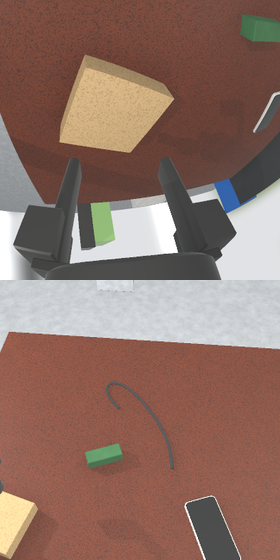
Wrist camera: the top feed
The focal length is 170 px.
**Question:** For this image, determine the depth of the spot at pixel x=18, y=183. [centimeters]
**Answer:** 206.8

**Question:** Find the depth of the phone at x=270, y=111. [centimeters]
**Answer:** 35.2

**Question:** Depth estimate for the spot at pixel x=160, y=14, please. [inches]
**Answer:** 5.4

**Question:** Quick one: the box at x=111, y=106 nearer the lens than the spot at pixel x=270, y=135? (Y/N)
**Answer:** Y.

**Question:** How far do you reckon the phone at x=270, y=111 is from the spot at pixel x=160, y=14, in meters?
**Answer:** 0.400

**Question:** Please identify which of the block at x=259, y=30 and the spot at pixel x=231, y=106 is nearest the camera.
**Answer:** block at x=259, y=30

